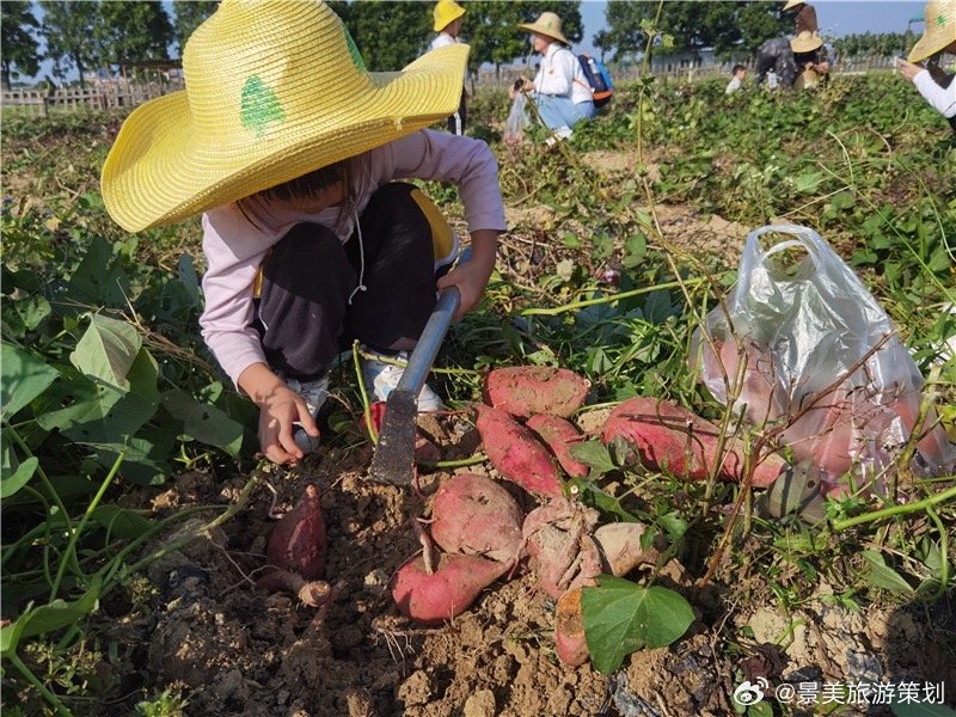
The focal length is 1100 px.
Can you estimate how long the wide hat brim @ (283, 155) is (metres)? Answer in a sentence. The estimate for the length of the wide hat brim @ (283, 155) is 0.40 m.
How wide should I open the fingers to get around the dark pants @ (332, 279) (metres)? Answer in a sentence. Measured across, the dark pants @ (332, 279) comes to 0.26 m.
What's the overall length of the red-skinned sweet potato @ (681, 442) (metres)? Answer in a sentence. Based on the photo, the length of the red-skinned sweet potato @ (681, 442) is estimated at 0.19 m.
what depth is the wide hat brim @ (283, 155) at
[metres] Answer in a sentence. The distance between the camera and the wide hat brim @ (283, 155) comes out to 1.13 m.
